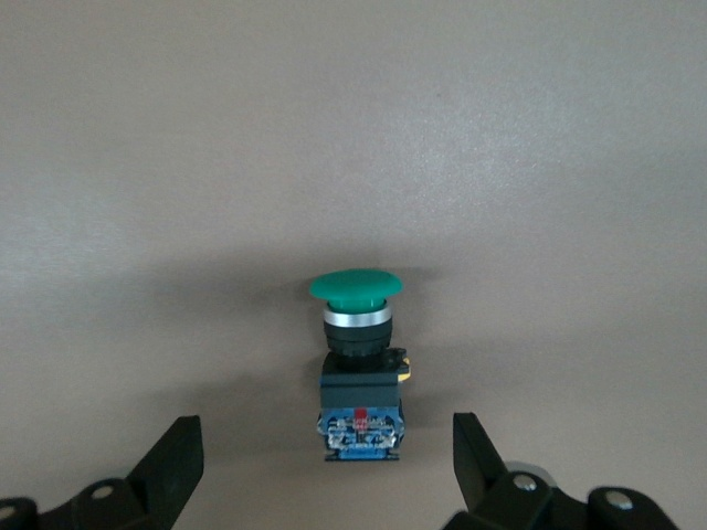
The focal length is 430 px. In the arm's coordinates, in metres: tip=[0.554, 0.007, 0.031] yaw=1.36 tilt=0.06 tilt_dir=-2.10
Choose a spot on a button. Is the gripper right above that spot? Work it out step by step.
Button: pixel (358, 374)
Where the gripper would land: (332, 403)
Error right in the picture ~ 0.011 m
Error up in the picture ~ 0.012 m
Picture right, in the arm's axes = (cos(yaw), sin(yaw)) = (cos(1.36), sin(1.36)) = (0.209, 0.978)
Picture up, in the arm's axes = (-sin(yaw), cos(yaw)) = (-0.978, 0.209)
Move = error right * picture right + error up * picture up = 0.011 * (0.209, 0.978) + 0.012 * (-0.978, 0.209) = (-0.009, 0.013) m
New position = tip + move = (0.554, 0.007) + (-0.009, 0.013) = (0.545, 0.020) m
Length of the move = sqrt((-0.009)**2 + 0.013**2) = 0.016 m
Lined up (within 0.02 m)? 0.016 < 0.02, so yes
